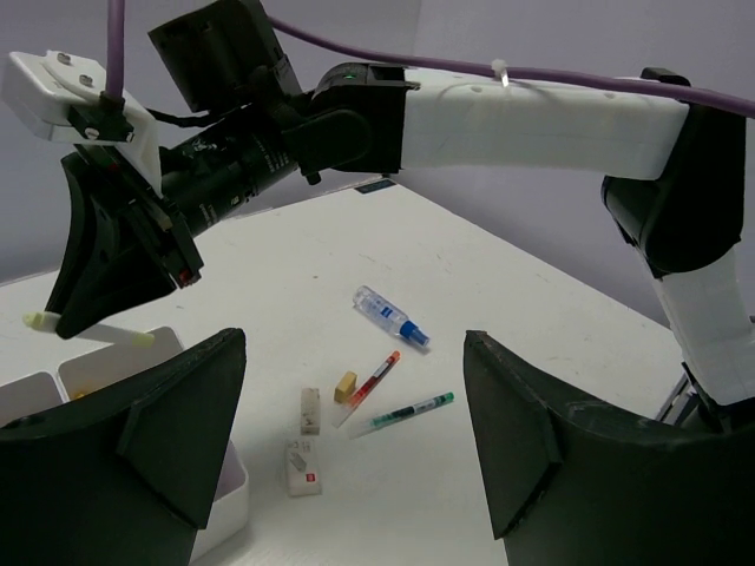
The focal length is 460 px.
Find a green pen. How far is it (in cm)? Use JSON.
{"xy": [409, 412], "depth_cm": 54.1}
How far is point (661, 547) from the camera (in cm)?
5.3
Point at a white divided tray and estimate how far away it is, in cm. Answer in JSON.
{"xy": [96, 370], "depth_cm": 39.4}
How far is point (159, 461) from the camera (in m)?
0.092
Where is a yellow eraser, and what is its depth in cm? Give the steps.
Pixel: (347, 383)
Endpoints: (336, 402), (355, 373)
Apparent span = sqrt((355 - 336)^2 + (402 - 373)^2) = 35 px
Actual span: about 4.0 cm
Distance from the camera = focal length * actual span / apparent span = 460 * 4.0 / 35 = 52.6 cm
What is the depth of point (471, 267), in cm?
81.9
